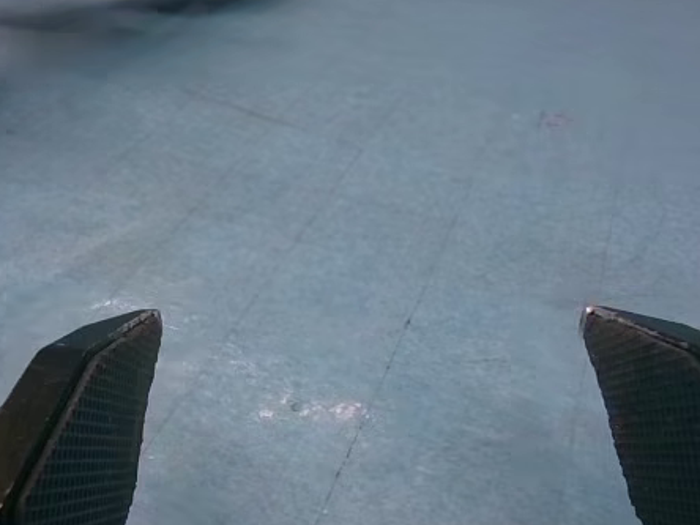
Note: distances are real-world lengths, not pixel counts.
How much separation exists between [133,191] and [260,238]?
49 mm

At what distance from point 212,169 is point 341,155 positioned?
4.3 centimetres

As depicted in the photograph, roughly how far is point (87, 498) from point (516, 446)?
8.4 centimetres

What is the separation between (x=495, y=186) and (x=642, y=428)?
111 mm

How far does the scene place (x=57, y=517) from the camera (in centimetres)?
6.3

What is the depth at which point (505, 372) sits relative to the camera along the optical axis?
138mm

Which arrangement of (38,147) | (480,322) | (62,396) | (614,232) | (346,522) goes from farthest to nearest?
(38,147), (614,232), (480,322), (346,522), (62,396)

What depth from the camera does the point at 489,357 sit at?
0.464 ft

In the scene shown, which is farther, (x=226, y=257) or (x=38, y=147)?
(x=38, y=147)

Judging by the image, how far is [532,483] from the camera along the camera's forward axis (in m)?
0.119

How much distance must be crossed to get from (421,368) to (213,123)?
13.0 centimetres

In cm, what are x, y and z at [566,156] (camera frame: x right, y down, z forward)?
(6.8, -3.3, 20.1)

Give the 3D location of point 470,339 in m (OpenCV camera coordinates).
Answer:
(0.027, 0.018, 0.145)

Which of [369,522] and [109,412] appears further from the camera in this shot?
[369,522]

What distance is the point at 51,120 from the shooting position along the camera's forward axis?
0.735 ft

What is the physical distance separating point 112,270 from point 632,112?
7.19 inches

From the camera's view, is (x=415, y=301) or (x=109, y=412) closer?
(x=109, y=412)

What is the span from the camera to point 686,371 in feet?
0.259

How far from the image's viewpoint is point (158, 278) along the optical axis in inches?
6.40

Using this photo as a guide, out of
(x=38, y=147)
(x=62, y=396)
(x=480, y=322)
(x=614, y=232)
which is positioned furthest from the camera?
(x=38, y=147)

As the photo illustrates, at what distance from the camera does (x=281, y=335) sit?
14.8cm

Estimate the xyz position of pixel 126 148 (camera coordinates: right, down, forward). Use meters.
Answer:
(-0.077, -0.039, 0.210)

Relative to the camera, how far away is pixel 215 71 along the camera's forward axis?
0.839 ft
